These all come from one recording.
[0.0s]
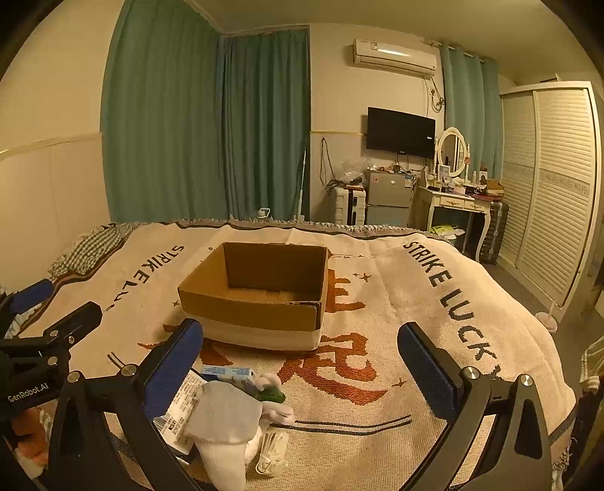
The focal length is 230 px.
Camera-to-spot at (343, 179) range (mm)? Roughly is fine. 1879 mm
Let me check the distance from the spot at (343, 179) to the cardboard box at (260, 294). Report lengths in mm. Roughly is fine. 1631 mm
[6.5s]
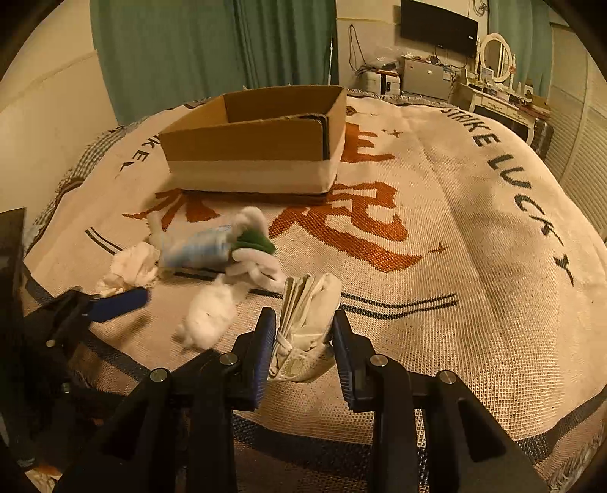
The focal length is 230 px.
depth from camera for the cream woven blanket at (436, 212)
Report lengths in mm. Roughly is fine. 234 mm
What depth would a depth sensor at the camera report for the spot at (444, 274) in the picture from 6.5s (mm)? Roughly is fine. 176 mm
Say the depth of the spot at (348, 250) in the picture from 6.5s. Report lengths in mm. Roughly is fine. 217 mm
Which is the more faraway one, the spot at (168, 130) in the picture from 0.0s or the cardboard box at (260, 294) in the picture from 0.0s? The spot at (168, 130) in the picture from 0.0s
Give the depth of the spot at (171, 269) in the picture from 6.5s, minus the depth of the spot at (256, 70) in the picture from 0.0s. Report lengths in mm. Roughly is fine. -1618 mm
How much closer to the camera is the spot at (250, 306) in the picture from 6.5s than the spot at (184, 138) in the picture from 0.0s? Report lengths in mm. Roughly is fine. 1281 mm
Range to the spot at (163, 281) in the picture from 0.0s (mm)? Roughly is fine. 500 mm
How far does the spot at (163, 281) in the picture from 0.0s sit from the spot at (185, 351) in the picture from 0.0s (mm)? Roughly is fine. 507 mm
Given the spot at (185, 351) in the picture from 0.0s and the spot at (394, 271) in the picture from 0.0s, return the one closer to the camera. The spot at (185, 351) in the picture from 0.0s
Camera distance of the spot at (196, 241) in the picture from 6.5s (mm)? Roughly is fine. 209 mm
